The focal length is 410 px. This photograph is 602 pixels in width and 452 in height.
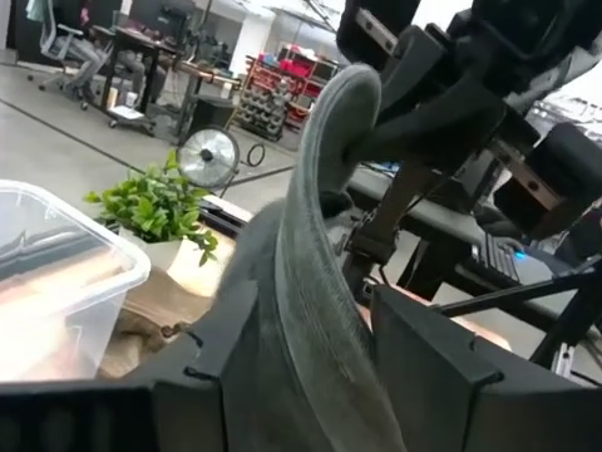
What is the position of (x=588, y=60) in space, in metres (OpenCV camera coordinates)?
(0.155, -0.089, 0.224)

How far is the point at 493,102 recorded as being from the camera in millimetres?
210

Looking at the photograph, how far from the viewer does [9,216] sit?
1.271ft

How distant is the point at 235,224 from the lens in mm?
811

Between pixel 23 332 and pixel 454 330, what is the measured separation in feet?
0.956

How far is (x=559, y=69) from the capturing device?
22.2 centimetres

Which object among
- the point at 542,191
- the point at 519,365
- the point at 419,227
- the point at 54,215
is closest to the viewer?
the point at 519,365

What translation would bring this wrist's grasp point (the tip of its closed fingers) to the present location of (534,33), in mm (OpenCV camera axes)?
(115, -119, 104)

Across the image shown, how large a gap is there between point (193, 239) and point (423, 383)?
20.81 inches

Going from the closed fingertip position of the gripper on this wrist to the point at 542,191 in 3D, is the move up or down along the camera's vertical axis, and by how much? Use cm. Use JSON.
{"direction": "up", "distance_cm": 3.8}

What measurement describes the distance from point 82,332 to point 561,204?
0.357 m

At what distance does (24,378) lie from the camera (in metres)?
0.300

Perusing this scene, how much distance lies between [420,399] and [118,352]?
0.430 m

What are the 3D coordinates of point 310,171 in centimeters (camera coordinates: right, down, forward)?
(0.3, -1.6, 11.8)

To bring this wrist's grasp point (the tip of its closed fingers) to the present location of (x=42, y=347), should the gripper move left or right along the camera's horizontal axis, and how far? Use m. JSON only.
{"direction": "left", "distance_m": 0.201}

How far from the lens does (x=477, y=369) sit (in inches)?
2.51

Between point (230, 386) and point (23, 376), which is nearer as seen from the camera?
point (230, 386)

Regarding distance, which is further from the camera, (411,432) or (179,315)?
(179,315)

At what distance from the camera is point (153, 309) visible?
49.0 cm

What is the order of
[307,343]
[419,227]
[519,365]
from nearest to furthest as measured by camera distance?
[519,365] → [307,343] → [419,227]

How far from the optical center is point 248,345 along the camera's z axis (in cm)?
8.2

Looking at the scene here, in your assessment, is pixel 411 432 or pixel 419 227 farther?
pixel 419 227

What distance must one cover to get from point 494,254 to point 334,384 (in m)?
1.047

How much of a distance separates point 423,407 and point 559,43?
0.697ft

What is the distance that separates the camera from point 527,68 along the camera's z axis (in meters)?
0.219

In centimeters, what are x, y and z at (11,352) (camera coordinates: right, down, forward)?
(-19.9, 8.7, 26.7)

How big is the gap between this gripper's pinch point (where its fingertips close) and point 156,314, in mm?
416
